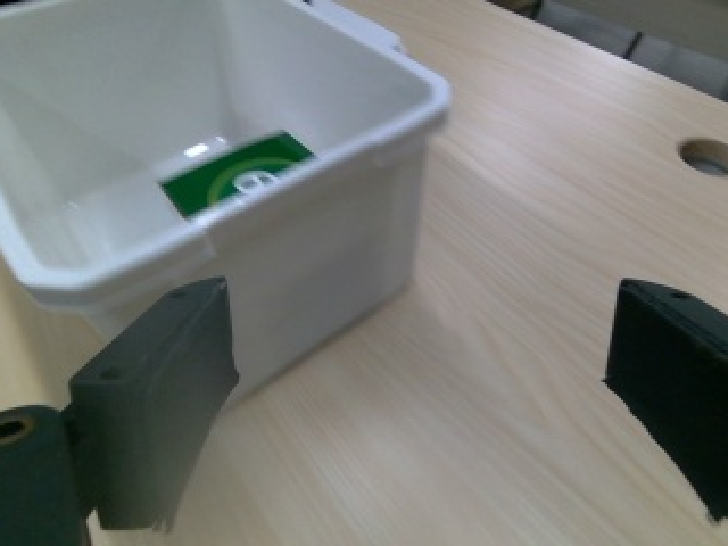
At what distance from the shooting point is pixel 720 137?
37.6 centimetres

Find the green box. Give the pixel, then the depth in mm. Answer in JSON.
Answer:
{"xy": [240, 171], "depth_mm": 249}

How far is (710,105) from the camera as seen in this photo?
0.402 metres

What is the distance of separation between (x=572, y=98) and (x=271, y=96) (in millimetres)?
257

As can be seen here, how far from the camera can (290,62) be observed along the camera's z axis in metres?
0.304

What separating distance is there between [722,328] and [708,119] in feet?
1.352

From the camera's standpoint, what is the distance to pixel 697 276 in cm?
29.2

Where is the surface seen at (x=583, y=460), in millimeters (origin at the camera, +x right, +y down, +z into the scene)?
(103, 88, 228)

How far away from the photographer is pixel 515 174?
1.182ft

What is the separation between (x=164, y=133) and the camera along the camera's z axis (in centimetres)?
36.7

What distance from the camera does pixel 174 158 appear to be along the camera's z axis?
0.379 meters

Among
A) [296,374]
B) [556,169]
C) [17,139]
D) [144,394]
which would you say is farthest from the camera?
[556,169]

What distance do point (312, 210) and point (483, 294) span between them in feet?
0.458

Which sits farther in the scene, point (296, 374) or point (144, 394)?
point (296, 374)

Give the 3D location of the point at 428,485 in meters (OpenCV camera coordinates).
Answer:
(0.030, 0.098, 0.225)

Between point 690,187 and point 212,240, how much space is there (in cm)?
33.6

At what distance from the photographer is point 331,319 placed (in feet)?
0.865

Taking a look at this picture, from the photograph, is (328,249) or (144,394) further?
(328,249)
